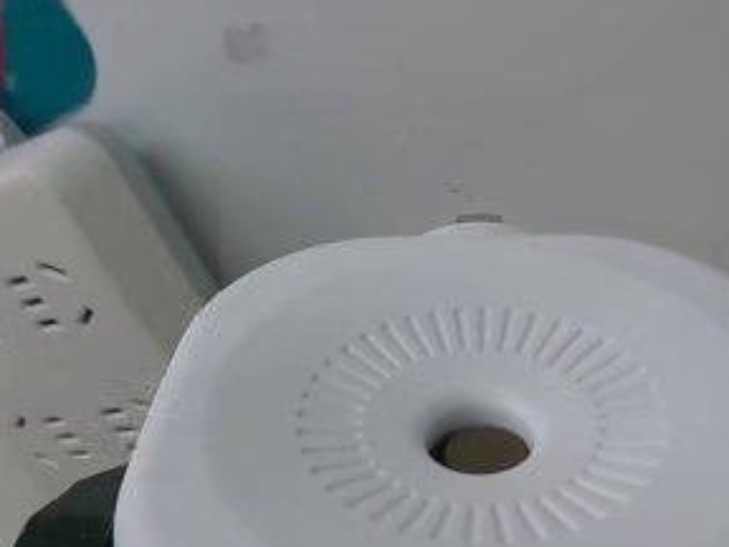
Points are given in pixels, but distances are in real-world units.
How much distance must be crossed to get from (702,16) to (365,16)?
0.211 feet

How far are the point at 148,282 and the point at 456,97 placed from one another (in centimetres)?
8.1

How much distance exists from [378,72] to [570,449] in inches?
5.54

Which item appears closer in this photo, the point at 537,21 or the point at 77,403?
the point at 537,21

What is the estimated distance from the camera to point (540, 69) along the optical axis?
7.45 inches

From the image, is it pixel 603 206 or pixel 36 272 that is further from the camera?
pixel 36 272

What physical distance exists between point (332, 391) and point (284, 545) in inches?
0.71

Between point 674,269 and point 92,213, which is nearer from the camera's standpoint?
point 674,269

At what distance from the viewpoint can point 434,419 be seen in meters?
0.081

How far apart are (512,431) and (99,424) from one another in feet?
0.631

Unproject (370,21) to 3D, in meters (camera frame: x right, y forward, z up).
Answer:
(0.001, 0.200, 0.049)

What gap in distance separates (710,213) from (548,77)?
0.040 m

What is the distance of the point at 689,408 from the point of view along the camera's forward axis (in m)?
0.077

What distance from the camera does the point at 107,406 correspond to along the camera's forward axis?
0.250 meters

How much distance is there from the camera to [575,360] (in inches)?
3.32

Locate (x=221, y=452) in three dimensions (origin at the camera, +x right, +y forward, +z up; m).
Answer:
(-0.011, 0.075, -0.014)

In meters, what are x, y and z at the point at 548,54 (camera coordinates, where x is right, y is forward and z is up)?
(0.034, 0.187, 0.040)

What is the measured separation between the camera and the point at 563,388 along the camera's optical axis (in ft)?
0.269

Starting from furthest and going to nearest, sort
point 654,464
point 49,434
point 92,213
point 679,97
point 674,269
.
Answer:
point 49,434
point 92,213
point 679,97
point 674,269
point 654,464

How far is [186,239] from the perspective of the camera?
0.238 metres

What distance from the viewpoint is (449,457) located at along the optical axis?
0.272 ft

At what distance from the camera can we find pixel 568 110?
0.191 m

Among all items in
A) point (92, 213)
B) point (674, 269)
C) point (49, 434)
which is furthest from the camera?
point (49, 434)
